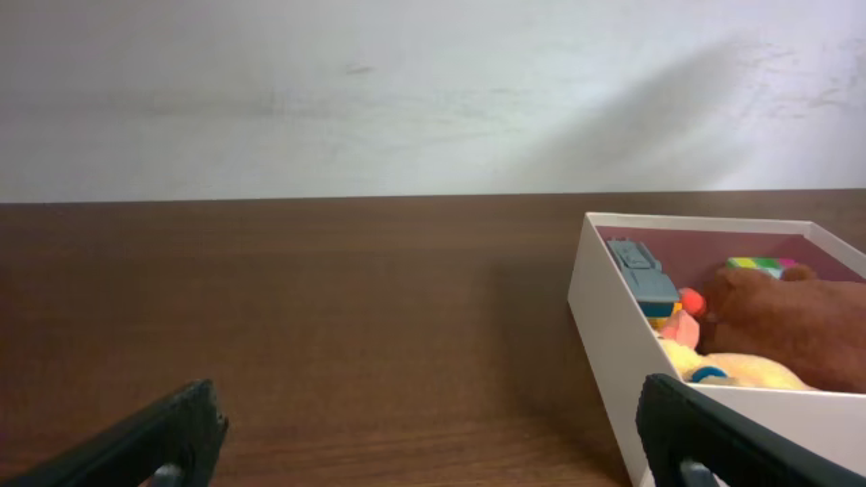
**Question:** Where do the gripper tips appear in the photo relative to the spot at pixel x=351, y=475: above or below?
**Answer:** above

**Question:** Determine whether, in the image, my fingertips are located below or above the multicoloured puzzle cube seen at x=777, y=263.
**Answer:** below

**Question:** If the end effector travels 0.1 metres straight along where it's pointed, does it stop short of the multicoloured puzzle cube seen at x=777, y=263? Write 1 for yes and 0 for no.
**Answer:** 1

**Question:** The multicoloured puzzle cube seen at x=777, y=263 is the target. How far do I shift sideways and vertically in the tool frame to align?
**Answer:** 0.295 metres right, then 0.107 metres down

